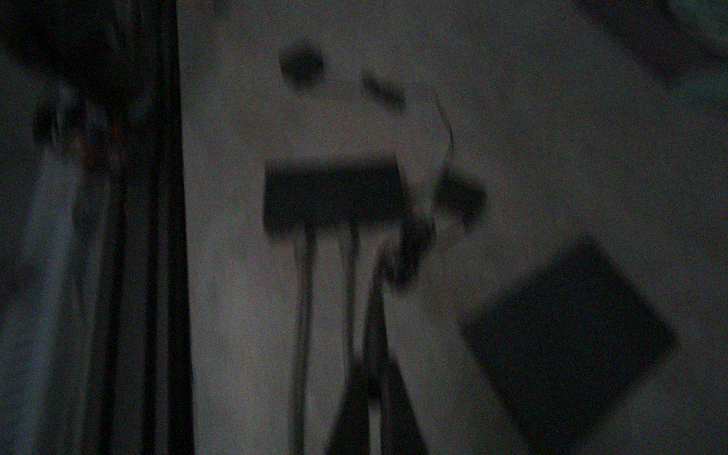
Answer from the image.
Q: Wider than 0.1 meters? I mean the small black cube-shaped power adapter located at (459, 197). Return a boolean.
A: false
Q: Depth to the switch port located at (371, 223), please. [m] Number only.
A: 0.266
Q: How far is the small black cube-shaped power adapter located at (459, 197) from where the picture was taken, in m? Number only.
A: 0.266
